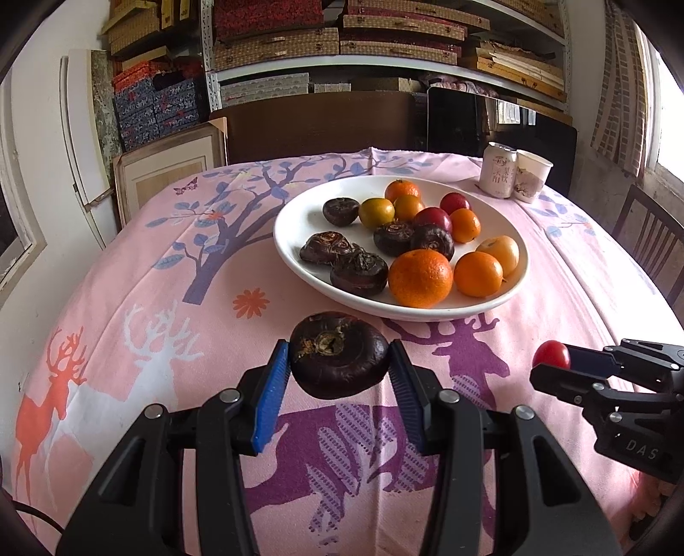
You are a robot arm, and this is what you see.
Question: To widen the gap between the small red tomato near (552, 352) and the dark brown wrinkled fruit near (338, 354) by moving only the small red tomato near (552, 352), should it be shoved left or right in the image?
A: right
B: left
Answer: A

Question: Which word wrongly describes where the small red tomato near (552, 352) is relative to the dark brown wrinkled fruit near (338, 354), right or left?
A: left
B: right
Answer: A

